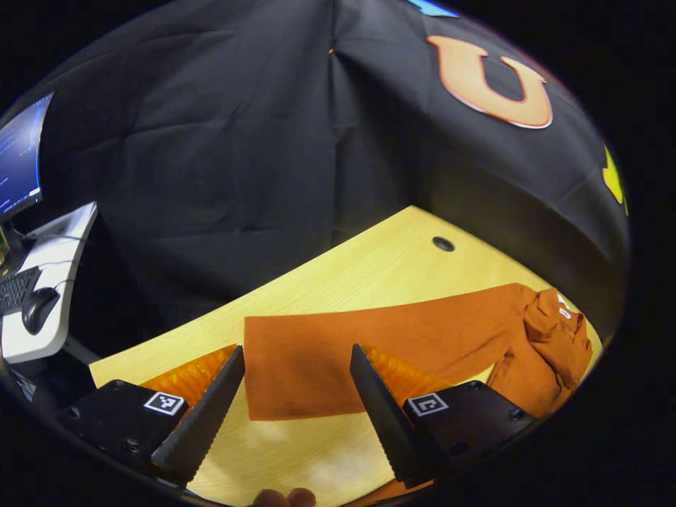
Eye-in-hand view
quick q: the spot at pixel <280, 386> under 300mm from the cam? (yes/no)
yes
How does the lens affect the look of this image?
Strong fisheye distortion with dark corners
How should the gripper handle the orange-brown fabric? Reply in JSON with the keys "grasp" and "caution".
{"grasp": "pinch a free edge or corner between the fingers", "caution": "lift slowly so the fabric does not bunch up or slip"}
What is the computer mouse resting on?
A white tray or stand
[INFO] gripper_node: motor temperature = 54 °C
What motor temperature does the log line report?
The log line reports a motor temperature of 54 °C.
